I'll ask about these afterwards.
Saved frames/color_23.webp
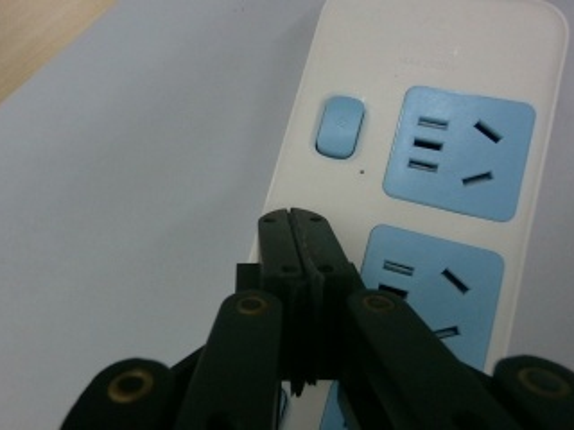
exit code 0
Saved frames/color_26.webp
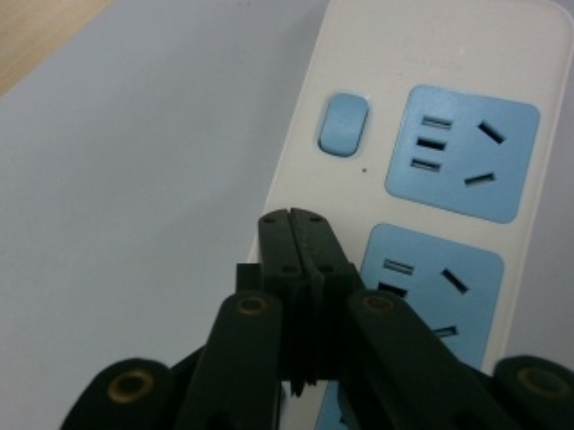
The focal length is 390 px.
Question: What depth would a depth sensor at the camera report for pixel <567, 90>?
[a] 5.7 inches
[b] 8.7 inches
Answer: a

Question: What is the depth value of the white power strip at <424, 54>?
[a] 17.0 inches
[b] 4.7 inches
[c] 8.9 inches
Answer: b

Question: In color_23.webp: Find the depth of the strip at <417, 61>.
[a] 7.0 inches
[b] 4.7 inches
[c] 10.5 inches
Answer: b

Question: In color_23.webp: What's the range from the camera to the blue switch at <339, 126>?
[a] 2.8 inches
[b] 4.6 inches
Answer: b

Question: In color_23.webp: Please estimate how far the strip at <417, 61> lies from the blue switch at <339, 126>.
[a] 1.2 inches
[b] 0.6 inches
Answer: a

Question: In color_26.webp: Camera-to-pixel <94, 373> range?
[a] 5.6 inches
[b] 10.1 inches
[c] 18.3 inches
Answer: a

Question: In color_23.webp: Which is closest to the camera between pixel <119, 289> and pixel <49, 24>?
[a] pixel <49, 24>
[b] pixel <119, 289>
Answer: b

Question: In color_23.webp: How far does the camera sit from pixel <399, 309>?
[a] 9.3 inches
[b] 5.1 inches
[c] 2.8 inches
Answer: c

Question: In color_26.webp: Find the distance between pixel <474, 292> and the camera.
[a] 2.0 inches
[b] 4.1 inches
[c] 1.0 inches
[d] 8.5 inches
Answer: b

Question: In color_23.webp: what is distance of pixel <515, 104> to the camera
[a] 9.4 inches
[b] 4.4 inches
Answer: b

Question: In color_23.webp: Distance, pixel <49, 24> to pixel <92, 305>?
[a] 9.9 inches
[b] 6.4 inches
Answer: b

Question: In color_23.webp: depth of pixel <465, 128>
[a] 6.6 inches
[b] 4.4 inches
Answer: b

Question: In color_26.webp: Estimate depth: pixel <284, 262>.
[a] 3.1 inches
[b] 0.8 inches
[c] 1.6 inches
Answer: a

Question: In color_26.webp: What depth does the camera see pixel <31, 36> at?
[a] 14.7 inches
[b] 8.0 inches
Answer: b

